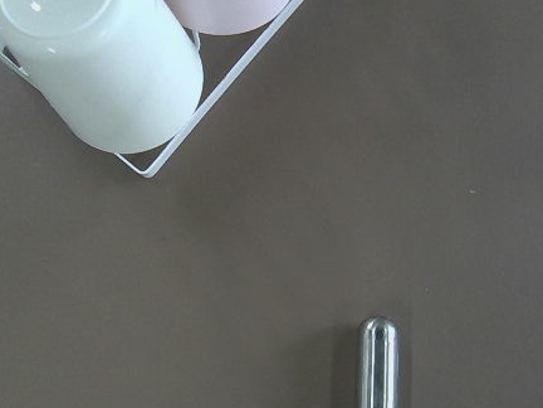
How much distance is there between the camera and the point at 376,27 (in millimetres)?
381

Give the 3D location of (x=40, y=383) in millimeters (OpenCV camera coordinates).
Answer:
(-142, 110, 356)

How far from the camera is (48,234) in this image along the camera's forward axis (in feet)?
1.208

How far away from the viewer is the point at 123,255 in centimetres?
36.6

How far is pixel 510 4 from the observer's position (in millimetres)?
382

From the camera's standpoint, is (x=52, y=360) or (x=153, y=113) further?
(x=52, y=360)

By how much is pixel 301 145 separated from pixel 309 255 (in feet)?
0.228

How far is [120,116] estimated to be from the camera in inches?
10.12

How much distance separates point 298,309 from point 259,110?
5.05 inches

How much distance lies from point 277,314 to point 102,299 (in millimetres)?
109

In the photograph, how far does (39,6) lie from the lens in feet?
0.712

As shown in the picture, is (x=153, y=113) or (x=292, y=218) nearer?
(x=153, y=113)

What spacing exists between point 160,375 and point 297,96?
0.639 ft

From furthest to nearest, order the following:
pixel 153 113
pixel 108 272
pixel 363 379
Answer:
pixel 108 272
pixel 363 379
pixel 153 113

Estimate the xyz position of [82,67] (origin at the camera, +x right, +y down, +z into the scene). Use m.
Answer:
(-0.072, -0.052, 0.224)

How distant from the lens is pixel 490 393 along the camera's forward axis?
1.149 feet

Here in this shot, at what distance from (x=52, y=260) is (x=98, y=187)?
0.054 m

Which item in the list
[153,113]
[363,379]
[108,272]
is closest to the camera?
[153,113]

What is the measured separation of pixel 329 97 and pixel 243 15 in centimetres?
10.9

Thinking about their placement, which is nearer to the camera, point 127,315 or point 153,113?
point 153,113

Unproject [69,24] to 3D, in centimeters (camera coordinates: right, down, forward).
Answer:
(-7.3, -6.5, 21.5)

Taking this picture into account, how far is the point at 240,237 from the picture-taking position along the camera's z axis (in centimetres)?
36.6

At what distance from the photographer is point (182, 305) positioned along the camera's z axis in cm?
36.1
